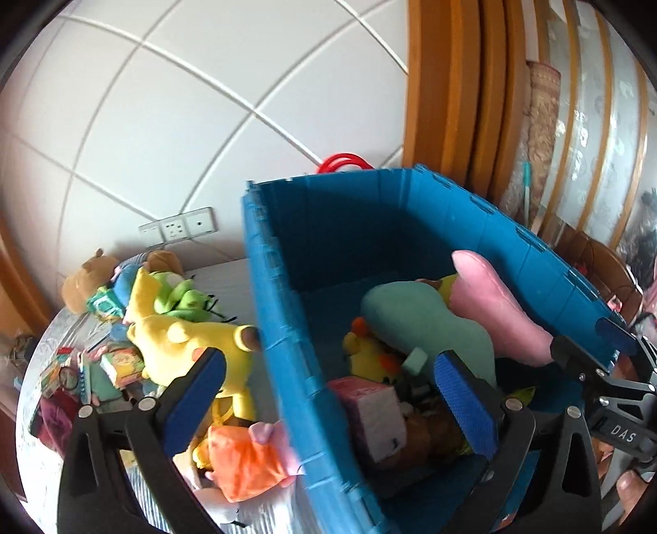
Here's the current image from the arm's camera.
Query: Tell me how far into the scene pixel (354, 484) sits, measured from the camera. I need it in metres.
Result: 0.101
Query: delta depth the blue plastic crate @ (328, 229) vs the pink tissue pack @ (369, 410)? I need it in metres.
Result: 0.320
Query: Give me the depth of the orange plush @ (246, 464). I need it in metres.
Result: 0.269
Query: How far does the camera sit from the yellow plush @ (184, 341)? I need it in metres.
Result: 0.335
